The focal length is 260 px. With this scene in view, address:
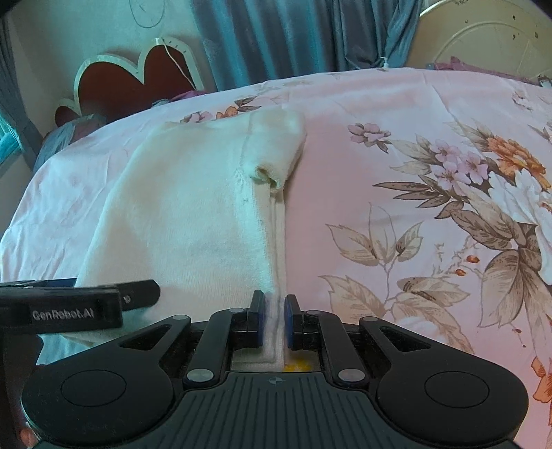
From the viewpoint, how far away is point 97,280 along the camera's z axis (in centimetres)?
15.3

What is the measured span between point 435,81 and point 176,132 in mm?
422

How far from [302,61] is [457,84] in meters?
1.166

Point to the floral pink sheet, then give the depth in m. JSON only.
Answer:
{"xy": [431, 213], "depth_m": 0.169}

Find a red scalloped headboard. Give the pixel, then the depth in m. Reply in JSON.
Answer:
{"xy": [135, 78], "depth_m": 1.250}

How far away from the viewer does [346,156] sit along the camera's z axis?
0.225 meters

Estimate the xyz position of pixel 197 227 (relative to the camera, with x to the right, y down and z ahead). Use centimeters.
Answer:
(-5.3, -0.8, 16.9)

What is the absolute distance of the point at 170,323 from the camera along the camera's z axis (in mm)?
84

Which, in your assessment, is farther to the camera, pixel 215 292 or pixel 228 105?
pixel 228 105

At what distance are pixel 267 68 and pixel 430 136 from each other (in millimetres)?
1344

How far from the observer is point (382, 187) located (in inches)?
7.63

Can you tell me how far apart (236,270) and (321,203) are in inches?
3.67

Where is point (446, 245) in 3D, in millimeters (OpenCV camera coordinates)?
(119, 4, 150)

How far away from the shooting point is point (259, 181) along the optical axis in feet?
0.583

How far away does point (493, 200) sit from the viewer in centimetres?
16.0

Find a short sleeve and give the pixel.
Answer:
(278, 151)

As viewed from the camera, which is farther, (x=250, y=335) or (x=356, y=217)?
(x=356, y=217)

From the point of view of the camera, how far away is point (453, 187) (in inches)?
7.02

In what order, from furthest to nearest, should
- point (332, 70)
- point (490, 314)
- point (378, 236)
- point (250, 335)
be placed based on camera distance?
point (332, 70), point (378, 236), point (490, 314), point (250, 335)

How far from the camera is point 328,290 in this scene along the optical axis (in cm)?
15.2
